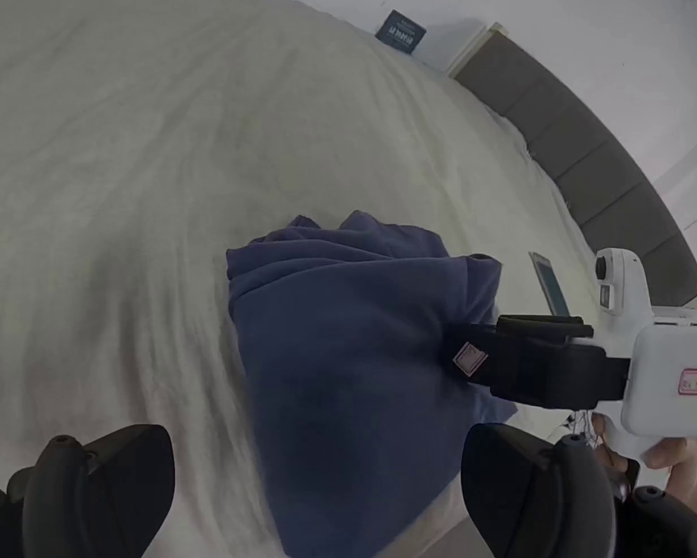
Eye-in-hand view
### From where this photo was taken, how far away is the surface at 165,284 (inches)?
5.9

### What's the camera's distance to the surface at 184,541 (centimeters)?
9.7

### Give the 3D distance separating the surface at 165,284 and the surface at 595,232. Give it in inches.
38.2

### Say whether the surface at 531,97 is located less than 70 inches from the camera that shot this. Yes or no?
yes

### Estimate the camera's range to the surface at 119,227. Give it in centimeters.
14.6

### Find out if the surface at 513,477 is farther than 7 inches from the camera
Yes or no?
no

